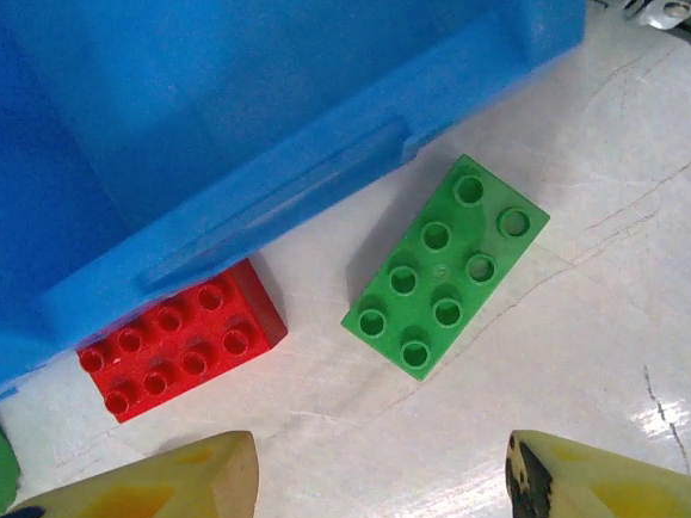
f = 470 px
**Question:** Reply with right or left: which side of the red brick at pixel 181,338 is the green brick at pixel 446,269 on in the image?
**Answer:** right

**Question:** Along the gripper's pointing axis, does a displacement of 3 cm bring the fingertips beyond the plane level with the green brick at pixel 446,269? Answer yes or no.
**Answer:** no

